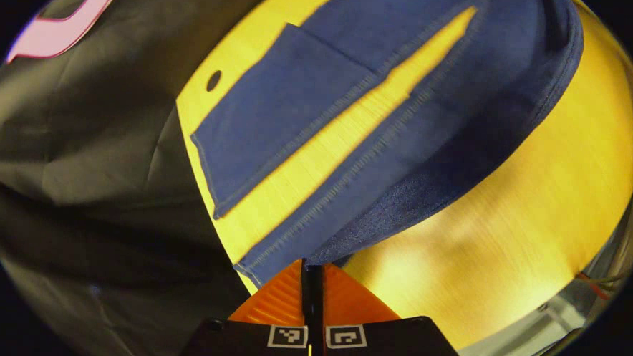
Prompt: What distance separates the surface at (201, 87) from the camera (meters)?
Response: 0.44 m

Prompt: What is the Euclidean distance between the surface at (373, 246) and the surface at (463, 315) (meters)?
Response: 0.13 m

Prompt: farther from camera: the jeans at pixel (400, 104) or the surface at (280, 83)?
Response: the surface at (280, 83)

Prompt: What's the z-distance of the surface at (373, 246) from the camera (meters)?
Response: 0.20 m

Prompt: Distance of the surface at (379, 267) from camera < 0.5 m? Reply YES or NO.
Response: YES

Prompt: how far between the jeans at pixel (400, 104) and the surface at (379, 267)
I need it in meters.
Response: 0.18 m

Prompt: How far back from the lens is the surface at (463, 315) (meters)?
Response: 0.14 m

